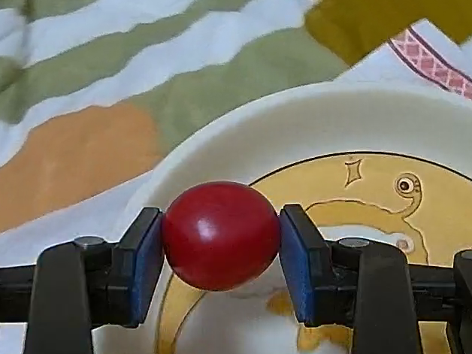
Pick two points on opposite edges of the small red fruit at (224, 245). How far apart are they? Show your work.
Real size ≈ 2.8 cm
Endpoints: (209, 183), (235, 287)
Size in the image = sqrt((235 - 209)^2 + (287 - 183)^2) = 107 px
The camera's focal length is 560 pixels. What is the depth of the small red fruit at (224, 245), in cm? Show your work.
Distance = focal length * real size / size in the image = 560 * 2.8 / 107 = 14.7 cm
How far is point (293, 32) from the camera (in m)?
0.47
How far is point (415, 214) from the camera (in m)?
0.22
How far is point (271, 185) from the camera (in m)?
0.23
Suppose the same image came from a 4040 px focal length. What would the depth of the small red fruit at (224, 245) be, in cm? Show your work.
Distance = focal length * real size / size in the image = 4040 * 2.8 / 107 = 105.7 cm
